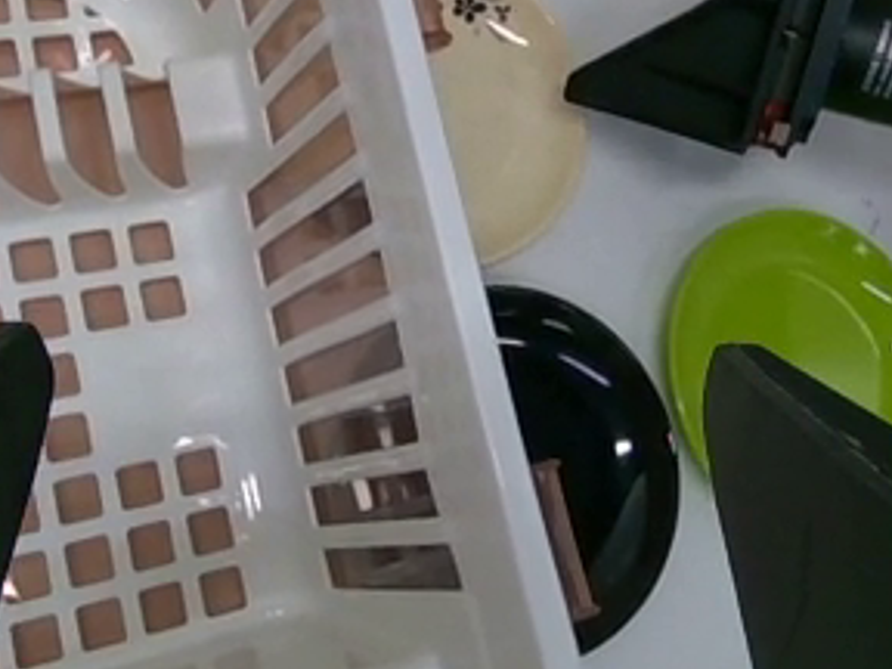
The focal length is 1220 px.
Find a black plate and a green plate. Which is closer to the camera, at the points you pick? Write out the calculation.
Black plate: at (593, 419), depth ≈ 50.5 cm
Green plate: at (794, 286), depth ≈ 57.0 cm
Comparison: 50.5 < 57.0
Answer: black plate
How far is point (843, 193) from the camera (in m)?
0.603
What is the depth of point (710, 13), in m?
0.493
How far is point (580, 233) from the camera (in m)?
0.542
